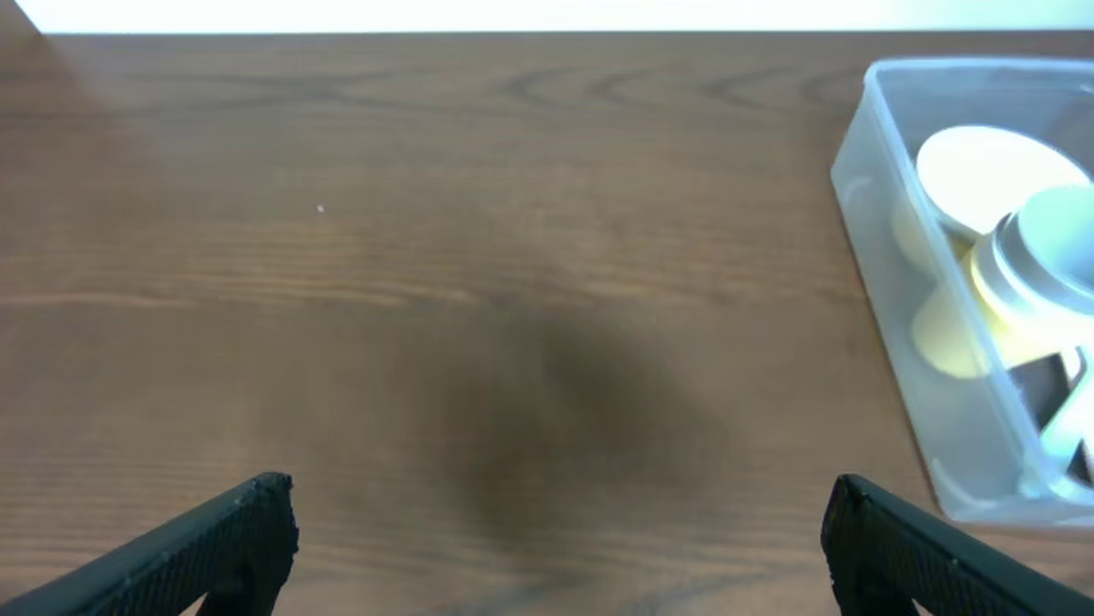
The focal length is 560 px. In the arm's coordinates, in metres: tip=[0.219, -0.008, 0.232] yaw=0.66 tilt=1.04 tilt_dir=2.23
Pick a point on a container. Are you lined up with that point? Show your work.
Container: pixel (994, 437)
Where the gripper would land if lowered vertically: below the picture
Error right in the picture ~ 0.223 m
Error up in the picture ~ 0.077 m
Picture right, in the arm's axes = (cos(yaw), sin(yaw)) = (cos(0.66), sin(0.66)) = (0.790, 0.613)
Picture up, in the arm's axes = (-sin(yaw), cos(yaw)) = (-0.613, 0.790)
Move = error right * picture right + error up * picture up = 0.223 * (0.790, 0.613) + 0.077 * (-0.613, 0.790) = (0.129, 0.198) m
Goal = tip + move = (0.219, -0.008) + (0.129, 0.198) = (0.348, 0.190) m
Distance to move = sqrt(0.129**2 + 0.198**2) = 0.236 m
Lined up (within 0.02 m)? 0.236 >= 0.02, so no
